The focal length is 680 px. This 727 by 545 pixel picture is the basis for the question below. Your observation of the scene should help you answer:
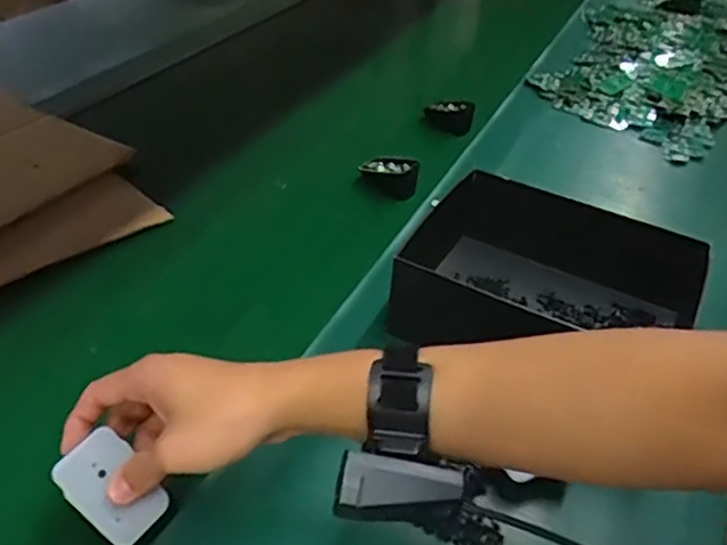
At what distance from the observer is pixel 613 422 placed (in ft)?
1.112

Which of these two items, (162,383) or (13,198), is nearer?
(162,383)

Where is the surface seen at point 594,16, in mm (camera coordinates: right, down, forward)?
(504, -559, 1465)

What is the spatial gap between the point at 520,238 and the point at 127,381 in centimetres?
42.9

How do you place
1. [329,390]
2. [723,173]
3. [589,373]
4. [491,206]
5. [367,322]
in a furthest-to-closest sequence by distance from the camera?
[723,173] > [491,206] > [367,322] > [329,390] > [589,373]

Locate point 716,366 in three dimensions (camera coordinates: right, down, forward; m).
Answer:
(0.165, 0.044, 0.317)

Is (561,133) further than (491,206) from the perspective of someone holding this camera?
Yes

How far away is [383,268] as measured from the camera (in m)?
0.576

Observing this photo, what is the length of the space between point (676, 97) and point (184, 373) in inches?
36.90

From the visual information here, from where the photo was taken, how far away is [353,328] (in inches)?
24.83

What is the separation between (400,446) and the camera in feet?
1.241

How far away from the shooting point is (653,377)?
0.327 m

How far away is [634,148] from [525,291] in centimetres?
41.2

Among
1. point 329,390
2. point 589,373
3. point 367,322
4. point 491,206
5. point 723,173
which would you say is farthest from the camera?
point 723,173

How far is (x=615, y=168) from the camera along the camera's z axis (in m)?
0.897

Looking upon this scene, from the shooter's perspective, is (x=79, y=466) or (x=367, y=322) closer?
(x=79, y=466)

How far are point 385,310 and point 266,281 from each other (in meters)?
1.435

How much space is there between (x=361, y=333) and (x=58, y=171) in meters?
0.420

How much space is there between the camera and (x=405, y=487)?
0.366 metres

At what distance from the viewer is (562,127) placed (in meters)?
0.973

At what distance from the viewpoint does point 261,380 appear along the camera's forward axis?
15.56 inches

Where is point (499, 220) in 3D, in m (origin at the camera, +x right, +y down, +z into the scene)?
(0.140, -0.054, 0.695)

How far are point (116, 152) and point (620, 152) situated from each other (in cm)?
66.7
